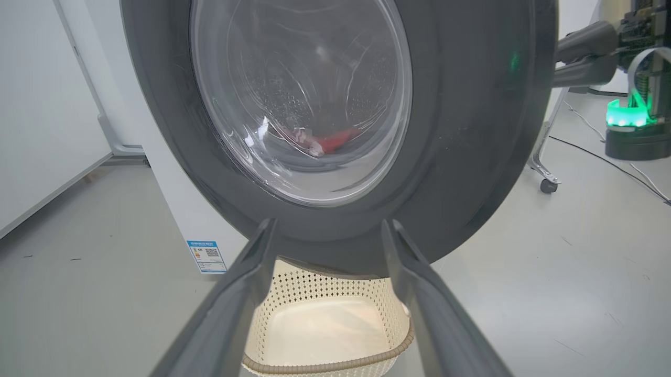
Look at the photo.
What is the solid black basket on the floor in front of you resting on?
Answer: The basket is actually cream-colored with small holes, and it rests on a grey floor.
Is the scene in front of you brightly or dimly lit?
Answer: Brightly lit
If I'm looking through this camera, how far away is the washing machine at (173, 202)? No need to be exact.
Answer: 50 cm
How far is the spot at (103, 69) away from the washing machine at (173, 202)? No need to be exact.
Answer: 86 cm
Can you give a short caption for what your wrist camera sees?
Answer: Robot gripper facing a round washing machine door
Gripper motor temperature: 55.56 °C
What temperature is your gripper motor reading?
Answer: 55.56 °C
